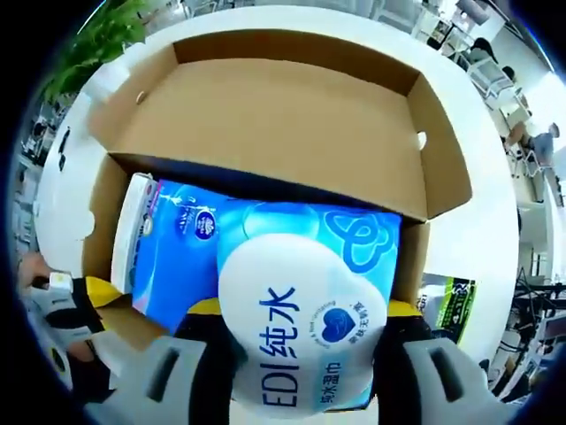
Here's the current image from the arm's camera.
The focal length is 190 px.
| depth reading for point (269, 332) | 7.0 centimeters |
| distance from camera to point (347, 307) | 7.1 centimeters |
| camera-to-point (411, 175) distance | 11.4 centimeters |
| depth at point (319, 101) | 13.1 centimeters |
| point (347, 307) distance from point (269, 332) | 3.6 centimeters |
